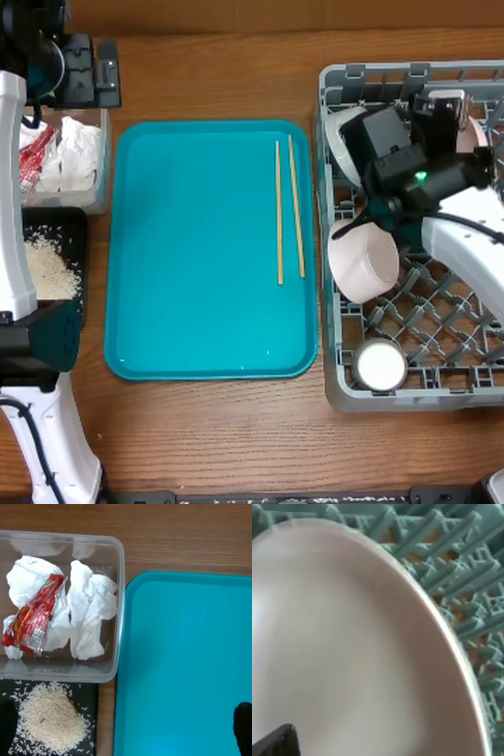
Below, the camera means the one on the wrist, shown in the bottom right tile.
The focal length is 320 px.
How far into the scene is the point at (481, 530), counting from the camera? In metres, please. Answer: 0.404 metres.
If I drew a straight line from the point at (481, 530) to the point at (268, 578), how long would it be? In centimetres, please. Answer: 32.5 centimetres.
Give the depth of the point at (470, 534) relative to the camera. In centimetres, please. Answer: 39.8 centimetres.
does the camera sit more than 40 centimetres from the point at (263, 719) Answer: No.
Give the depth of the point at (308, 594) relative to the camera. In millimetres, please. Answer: 148 millimetres.
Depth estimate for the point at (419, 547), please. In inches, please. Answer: 14.2 inches.
